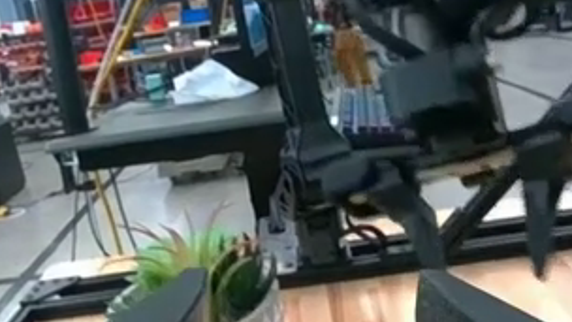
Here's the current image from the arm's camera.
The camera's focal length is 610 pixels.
1. Please tell me the depth of the point at (554, 177) as seen from the camera. [cm] Leave out the unit.
36.1
2. depth of the point at (177, 140)
[cm] Leave out the unit.
98.9
3. Let me know the depth of the point at (303, 270). [cm] Leave out the unit.
70.8
4. what is distance of the point at (305, 78) to the camera
[cm] Leave out the unit.
63.6
5. Measure the point at (554, 177) to the point at (27, 115), straight line. [cm] Leave out the unit.
474.6
6. Quick one: depth of the point at (428, 112)? [cm] Leave out the unit.
36.6
7. How far does the camera sit from the point at (27, 115)? [cm] Leave out the unit.
458.5
